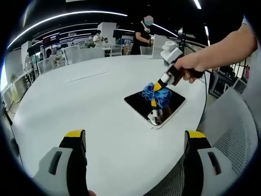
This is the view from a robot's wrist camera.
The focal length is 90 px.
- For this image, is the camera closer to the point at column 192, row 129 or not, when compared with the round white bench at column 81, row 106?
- yep
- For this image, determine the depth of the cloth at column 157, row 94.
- 32.3 centimetres
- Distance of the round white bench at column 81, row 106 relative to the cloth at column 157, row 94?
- 29.4 centimetres
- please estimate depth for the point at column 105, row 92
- 36.9 centimetres
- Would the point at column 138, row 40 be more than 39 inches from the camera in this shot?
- yep
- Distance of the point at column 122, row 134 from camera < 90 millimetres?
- nope
